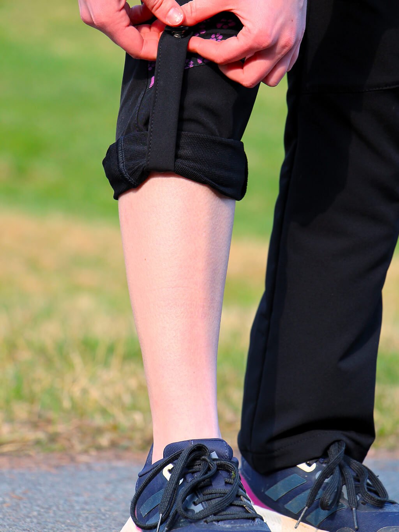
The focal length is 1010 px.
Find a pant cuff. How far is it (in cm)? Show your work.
Position in the image: (188, 162)
Edges: (103, 160), (247, 164)
Size in pixels = √((247 − 103)² + (164 − 160)²) = 144 px
Physical size ≈ 14.0 cm
Depth = focal length × physical size / size in pixels = 1010 × 14.0 / 144 = 98.2 cm
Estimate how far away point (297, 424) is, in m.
1.205
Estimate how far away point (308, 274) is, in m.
1.228
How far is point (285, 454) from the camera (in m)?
1.204
